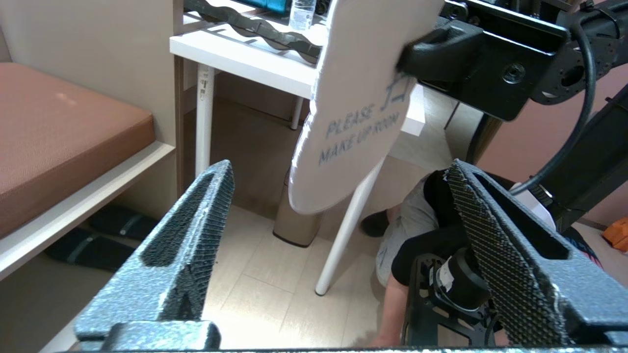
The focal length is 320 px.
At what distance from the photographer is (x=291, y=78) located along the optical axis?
0.662m

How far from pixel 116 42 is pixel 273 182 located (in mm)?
917

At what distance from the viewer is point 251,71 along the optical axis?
0.681 meters

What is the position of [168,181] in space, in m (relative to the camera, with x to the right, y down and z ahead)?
(-0.443, -0.004, 0.964)

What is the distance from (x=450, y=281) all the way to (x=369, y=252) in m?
0.849

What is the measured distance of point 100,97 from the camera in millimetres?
830

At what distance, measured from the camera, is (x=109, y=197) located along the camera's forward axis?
2.274 ft

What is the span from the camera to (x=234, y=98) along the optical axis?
2103 millimetres

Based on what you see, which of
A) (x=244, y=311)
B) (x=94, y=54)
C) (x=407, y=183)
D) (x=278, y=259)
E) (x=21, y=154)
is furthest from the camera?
(x=407, y=183)

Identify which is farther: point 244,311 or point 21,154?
point 244,311

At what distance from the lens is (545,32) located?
15.9 cm

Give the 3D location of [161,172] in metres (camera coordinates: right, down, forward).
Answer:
(-0.457, -0.031, 0.949)

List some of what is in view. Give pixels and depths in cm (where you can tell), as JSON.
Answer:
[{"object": "bin", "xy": [295, 225], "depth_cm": 122.2}, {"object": "sign", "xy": [353, 122]}]

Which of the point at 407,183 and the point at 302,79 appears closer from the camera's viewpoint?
the point at 302,79

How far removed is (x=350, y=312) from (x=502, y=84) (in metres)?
1.070

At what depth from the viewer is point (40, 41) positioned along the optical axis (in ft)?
2.656

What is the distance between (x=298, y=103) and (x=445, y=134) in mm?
1311

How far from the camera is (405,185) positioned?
72.17 inches
